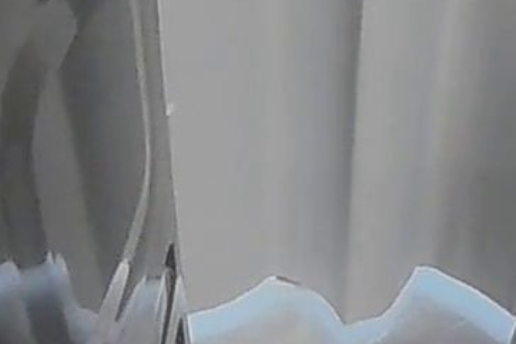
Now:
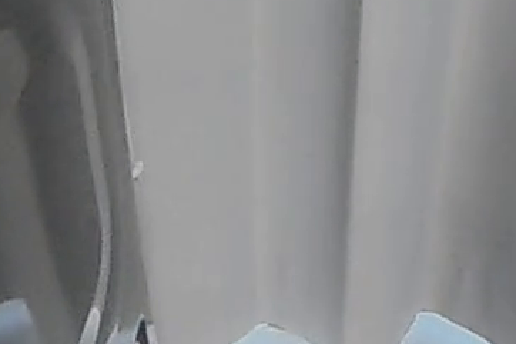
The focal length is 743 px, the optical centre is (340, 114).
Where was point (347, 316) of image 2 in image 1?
[350, 266]
